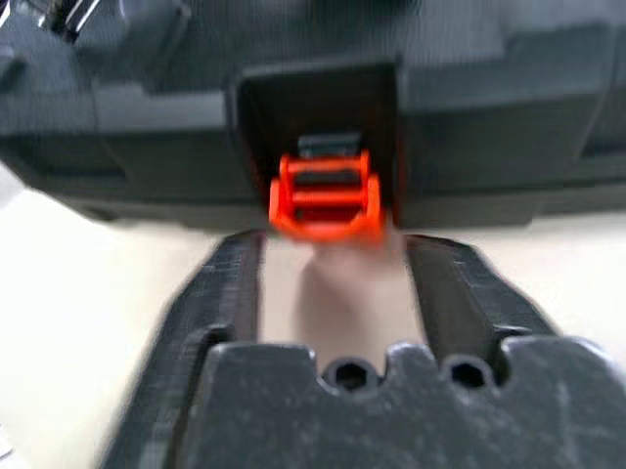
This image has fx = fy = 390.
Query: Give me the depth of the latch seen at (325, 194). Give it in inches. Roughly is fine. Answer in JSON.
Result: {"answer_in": 4}
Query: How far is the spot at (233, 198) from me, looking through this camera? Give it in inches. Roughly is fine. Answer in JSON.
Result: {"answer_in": 4}
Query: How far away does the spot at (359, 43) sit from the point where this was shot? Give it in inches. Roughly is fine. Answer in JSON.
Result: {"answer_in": 3}
